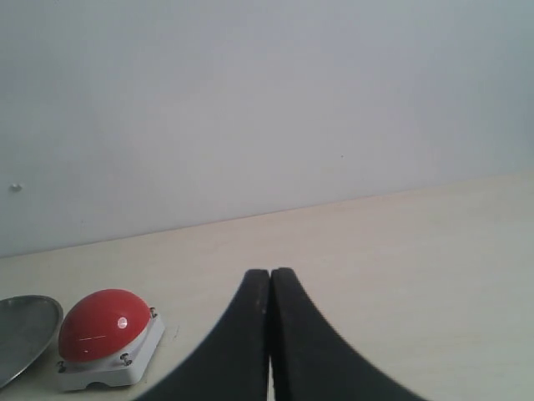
* **the red button @ x=106, y=321 ahead of fingertips along the gripper's axis (centimeters):** 23.7
* **the red button @ x=106, y=321 height off gripper centerline, wrist view (centimeters):** 19.6 down
* **lateral move to align with the red button @ x=106, y=321 (centimeters):** 15.6 to the left
